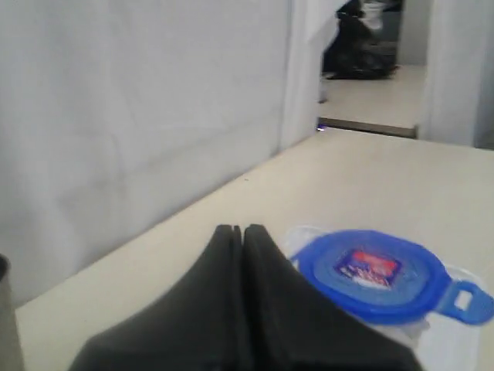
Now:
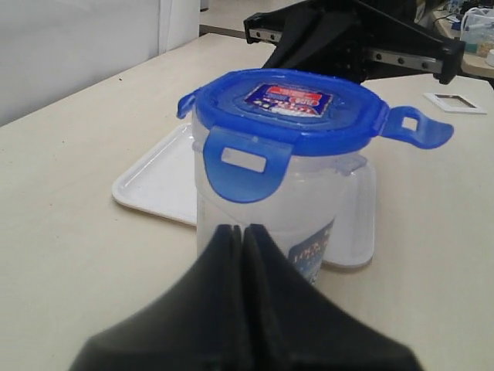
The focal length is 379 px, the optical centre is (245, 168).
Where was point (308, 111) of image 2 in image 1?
[381, 282]
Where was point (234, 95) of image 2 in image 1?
[326, 259]
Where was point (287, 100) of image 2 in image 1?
[366, 268]
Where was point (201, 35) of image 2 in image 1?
[319, 129]
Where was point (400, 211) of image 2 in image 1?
out of view
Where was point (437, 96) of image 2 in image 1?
out of view
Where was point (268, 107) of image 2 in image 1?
[351, 275]
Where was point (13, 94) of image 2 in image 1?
[169, 198]
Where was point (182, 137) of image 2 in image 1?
[295, 239]
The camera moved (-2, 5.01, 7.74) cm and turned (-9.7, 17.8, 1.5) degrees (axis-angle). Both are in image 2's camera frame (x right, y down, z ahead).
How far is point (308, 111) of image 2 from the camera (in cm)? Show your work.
Match in image 1: (381, 282)
Lens distortion: small
Without the rotation = (381, 282) rotated by (9.7, -17.8, -1.5) degrees = (257, 208)
Parallax in y = 208 − 111 = 97 px
Pixels from centre = 208 − 168 = 40 px
Depth = (focal length × move down − pixels from centre × move ahead) ÷ parallax = (379 × 5.01 − 40 × 7.74) ÷ 97 = (1898.79 − 309.6) ÷ 97 = 1589.19 ÷ 97 = 16.4 cm
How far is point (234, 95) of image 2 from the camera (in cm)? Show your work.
Match in image 1: (326, 259)
Lens distortion: small
Without the rotation = (326, 259) rotated by (9.7, -17.8, -1.5) degrees = (208, 191)
Parallax in y = 191 − 95 = 96 px
Pixels from centre = 191 − 168 = 23 px
Depth = (focal length × move down − pixels from centre × move ahead) ÷ parallax = (379 × 5.01 − 23 × 7.74) ÷ 96 = (1898.79 − 178.02) ÷ 96 = 1720.77 ÷ 96 = 17.9 cm
